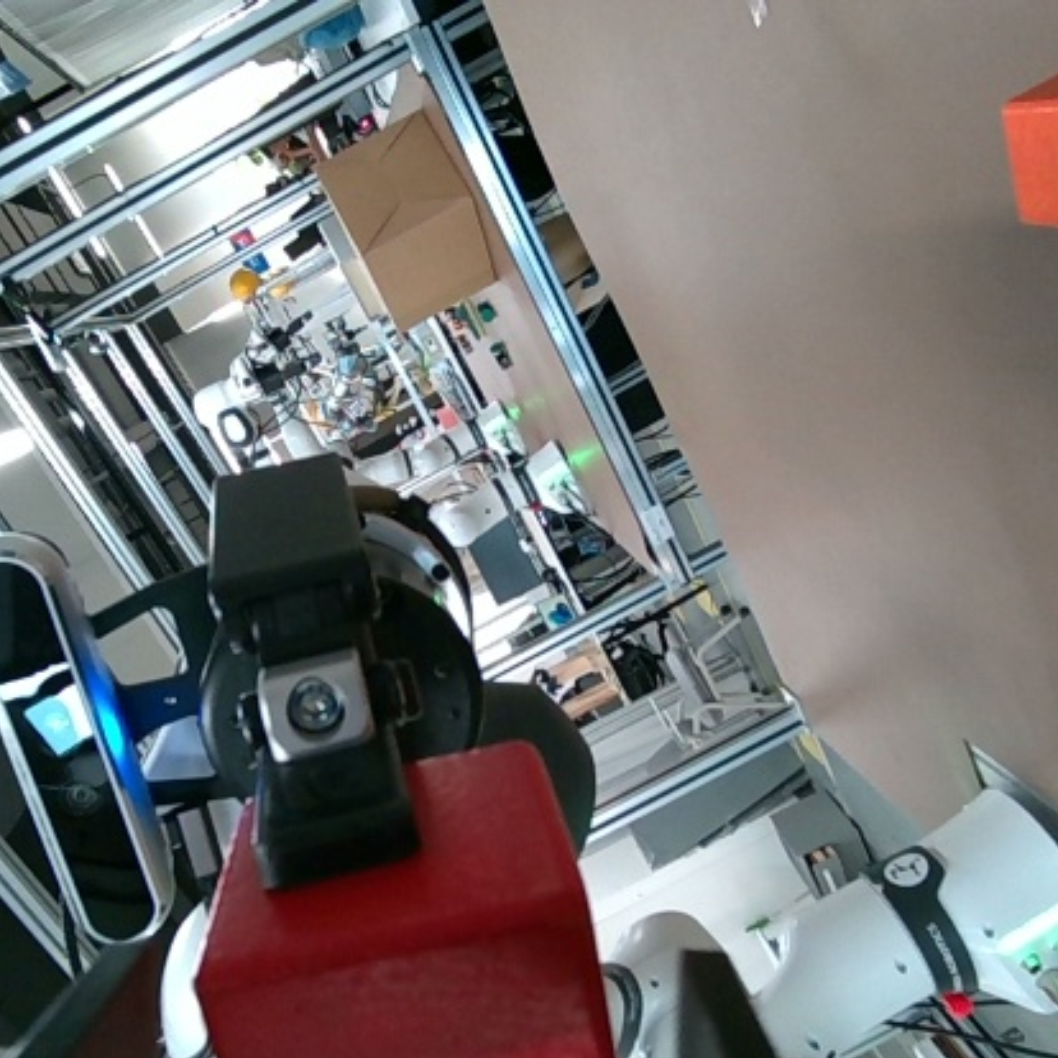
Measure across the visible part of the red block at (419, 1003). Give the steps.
Actual size ≈ 5.2 cm
Endpoints: (217, 1050), (596, 963)
Size in the image = √((596 - 217)² + (1050 - 963)²) = 389 px
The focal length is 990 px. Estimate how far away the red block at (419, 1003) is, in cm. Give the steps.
Distance = focal length · actual size / size in the image = 990 · 5.2 / 389 = 13.2 cm
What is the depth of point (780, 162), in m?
0.698
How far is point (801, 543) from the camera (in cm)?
109.7
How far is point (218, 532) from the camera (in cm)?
18.2
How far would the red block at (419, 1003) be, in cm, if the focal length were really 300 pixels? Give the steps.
Distance = focal length · actual size / size in the image = 300 · 5.2 / 389 = 4.0 cm
